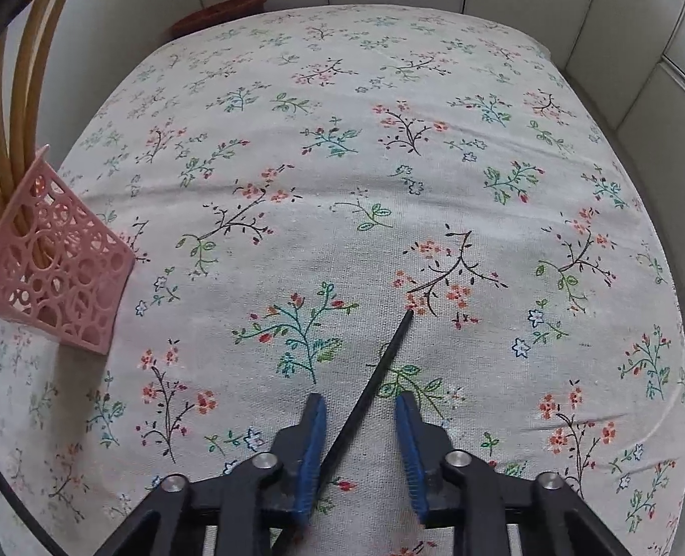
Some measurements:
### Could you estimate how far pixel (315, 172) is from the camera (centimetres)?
17.6

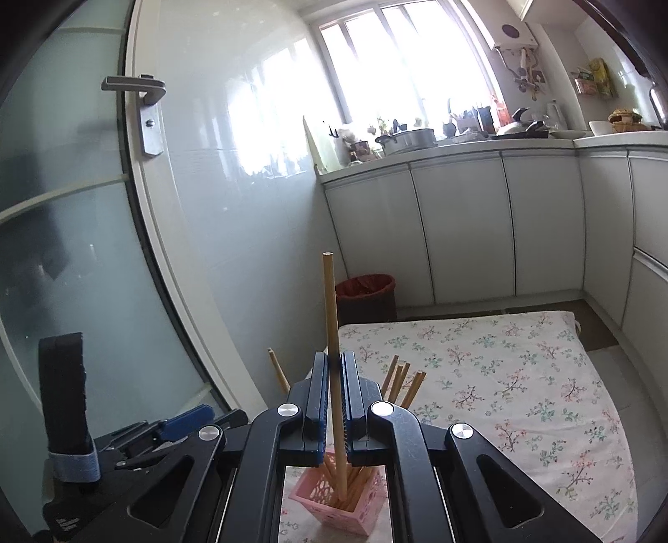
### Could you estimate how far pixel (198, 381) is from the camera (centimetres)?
36.4

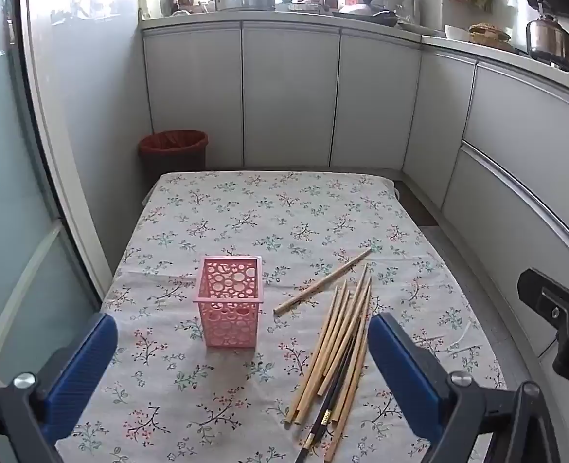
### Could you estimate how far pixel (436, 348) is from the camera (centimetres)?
37.7

